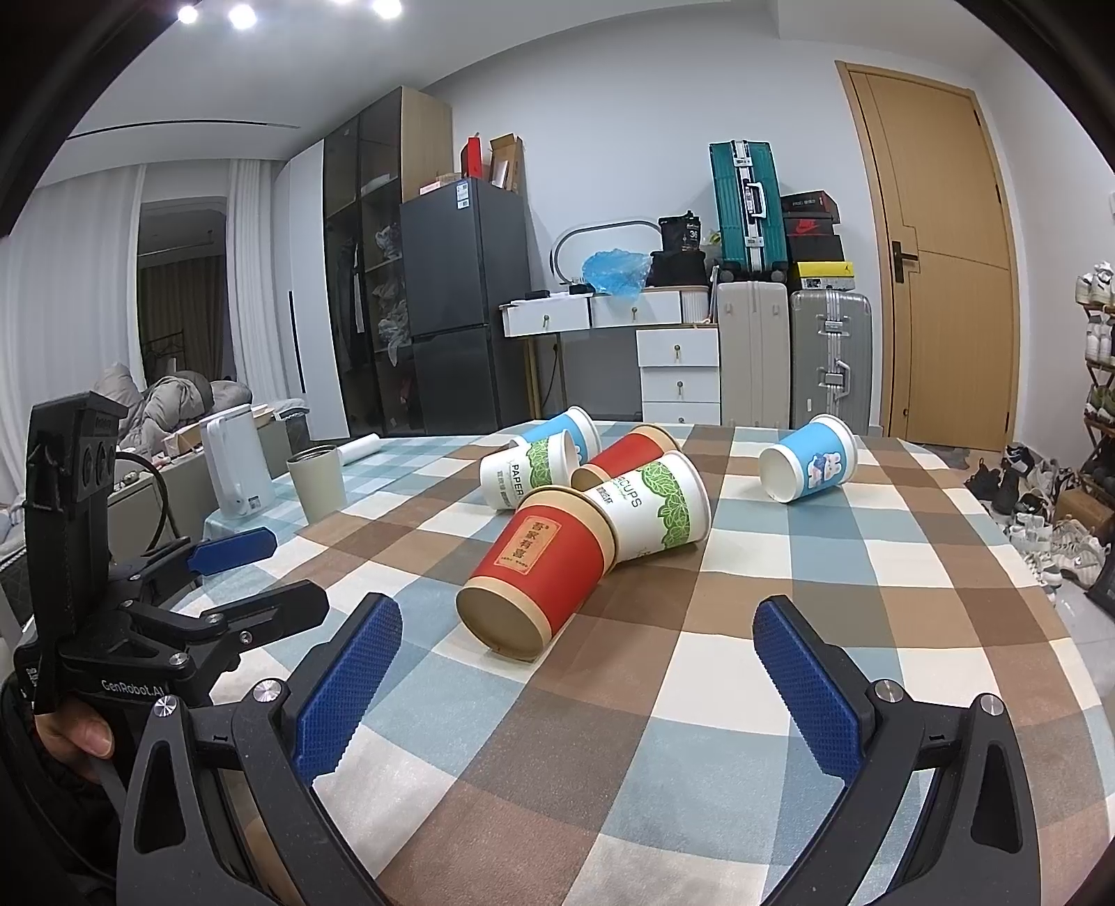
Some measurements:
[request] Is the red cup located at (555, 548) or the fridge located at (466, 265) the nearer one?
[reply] The red cup.
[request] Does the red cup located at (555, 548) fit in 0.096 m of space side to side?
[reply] Yes.
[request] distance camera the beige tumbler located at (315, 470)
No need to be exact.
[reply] Roughly 55 cm.
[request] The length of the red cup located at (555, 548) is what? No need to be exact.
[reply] Roughly 10 cm.
